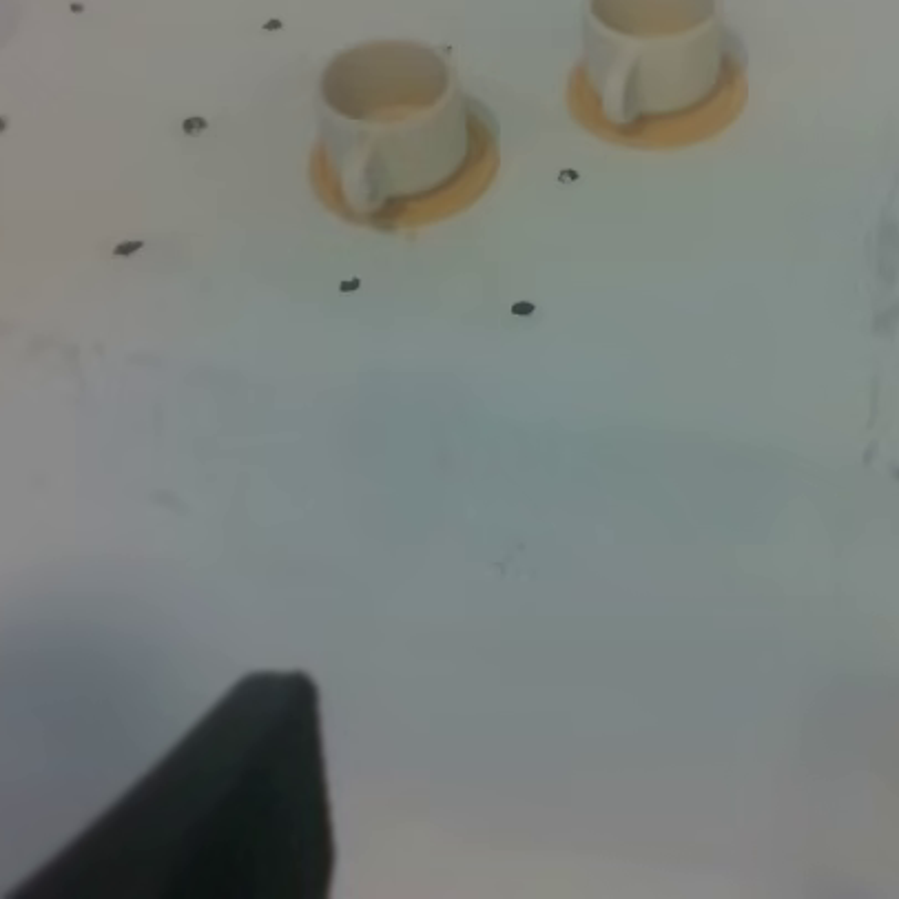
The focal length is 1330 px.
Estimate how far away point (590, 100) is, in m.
0.553
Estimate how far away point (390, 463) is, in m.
0.441
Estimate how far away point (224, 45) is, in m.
0.600
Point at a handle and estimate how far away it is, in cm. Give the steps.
Pixel: (618, 107)
Edge pixels: (621, 52), (621, 125)
Size in the image = 125 - 52 = 73 px
True size ≈ 2.9 cm
Distance = focal length × true size / size in the image = 1330 × 2.9 / 73 = 52.8 cm
